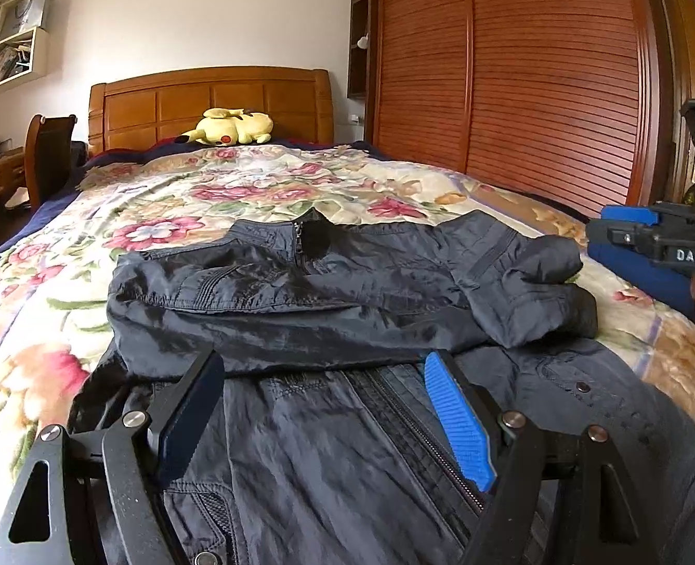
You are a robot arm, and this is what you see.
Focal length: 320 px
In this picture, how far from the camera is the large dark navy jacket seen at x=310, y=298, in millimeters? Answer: 313 millimeters
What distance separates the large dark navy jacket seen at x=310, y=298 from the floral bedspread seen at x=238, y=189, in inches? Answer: 25.7 inches
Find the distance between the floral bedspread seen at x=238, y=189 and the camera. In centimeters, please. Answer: 84.2 centimeters
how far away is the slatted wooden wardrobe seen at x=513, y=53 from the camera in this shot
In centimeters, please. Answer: 74.4 centimeters
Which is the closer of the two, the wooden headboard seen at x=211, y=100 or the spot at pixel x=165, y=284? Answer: The spot at pixel x=165, y=284
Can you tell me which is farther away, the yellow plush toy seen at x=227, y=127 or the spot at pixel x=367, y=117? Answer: The spot at pixel x=367, y=117
